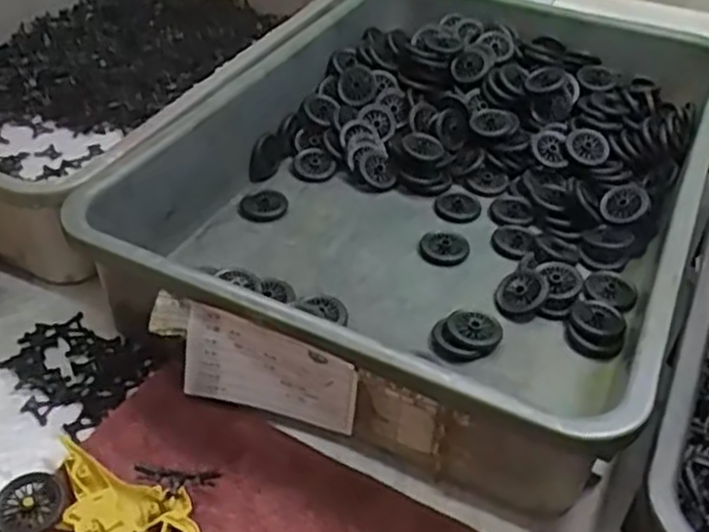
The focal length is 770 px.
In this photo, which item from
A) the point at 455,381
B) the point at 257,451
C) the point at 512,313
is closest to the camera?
the point at 455,381

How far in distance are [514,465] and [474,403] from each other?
0.050m

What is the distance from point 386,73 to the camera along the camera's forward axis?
72.8cm

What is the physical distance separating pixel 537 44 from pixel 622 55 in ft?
0.282

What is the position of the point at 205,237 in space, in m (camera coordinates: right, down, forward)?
(-0.120, -0.023, 0.617)

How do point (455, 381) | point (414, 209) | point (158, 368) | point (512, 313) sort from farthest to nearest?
1. point (414, 209)
2. point (512, 313)
3. point (158, 368)
4. point (455, 381)

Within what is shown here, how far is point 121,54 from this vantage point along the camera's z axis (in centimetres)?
80.6

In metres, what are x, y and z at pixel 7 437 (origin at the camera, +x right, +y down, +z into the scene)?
(-0.210, 0.104, 0.462)

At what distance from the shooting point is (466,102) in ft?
2.325

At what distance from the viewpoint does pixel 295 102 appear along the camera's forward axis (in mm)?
694

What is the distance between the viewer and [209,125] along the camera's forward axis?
583 millimetres

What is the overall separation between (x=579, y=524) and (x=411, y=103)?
0.416 meters

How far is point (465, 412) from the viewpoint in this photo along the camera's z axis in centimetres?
39.8

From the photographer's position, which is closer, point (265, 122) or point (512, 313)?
point (512, 313)

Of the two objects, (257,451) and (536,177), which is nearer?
(257,451)

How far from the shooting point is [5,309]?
54.7cm

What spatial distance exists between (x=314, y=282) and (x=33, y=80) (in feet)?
1.300

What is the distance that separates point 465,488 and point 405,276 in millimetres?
189

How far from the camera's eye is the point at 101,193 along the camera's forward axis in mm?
497

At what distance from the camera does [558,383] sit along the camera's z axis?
505 mm

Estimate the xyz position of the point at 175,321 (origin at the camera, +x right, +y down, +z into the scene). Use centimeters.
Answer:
(-10.4, 3.2, 44.7)

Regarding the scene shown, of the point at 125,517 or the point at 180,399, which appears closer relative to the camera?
the point at 125,517

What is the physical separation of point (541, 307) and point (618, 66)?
1.085ft
